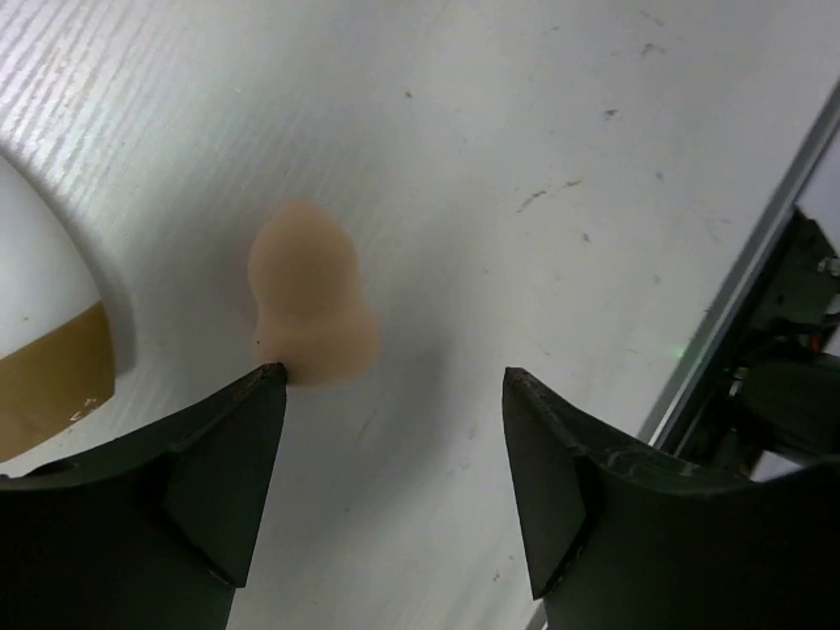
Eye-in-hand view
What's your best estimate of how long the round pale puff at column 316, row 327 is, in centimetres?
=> 6.1
